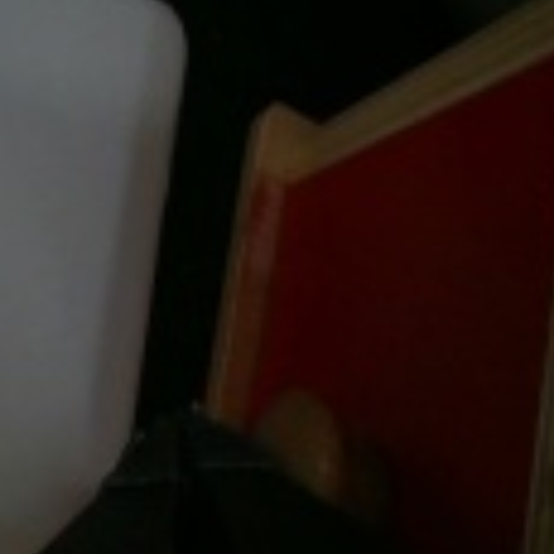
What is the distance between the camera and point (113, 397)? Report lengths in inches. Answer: 7.0 in
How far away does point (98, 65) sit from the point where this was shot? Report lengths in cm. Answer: 18.8 cm
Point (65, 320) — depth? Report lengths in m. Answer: 0.173 m
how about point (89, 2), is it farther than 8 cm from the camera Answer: yes
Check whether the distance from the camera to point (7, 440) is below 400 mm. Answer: yes
